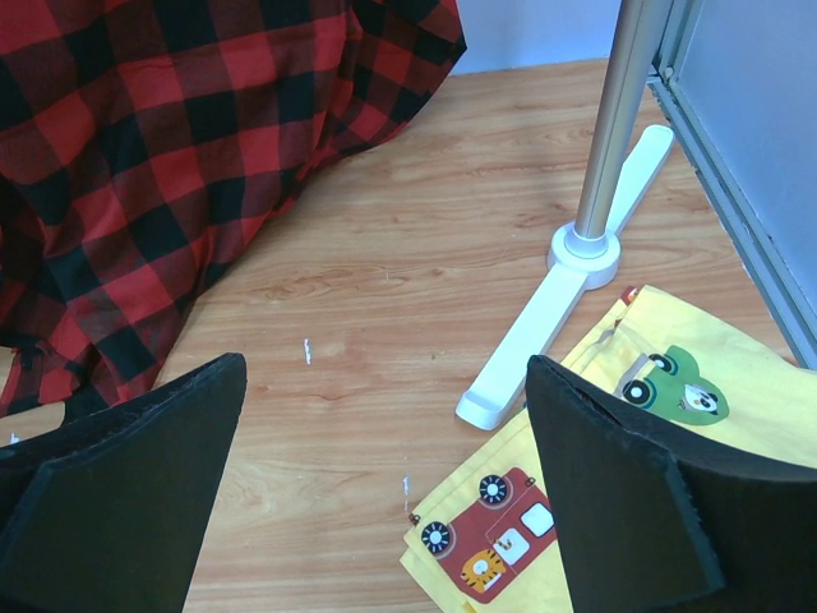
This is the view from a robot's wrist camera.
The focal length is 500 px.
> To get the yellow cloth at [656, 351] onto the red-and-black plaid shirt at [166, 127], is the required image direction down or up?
Up
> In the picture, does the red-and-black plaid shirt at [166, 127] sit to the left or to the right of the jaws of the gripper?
Left
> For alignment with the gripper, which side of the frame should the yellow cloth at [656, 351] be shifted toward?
Left
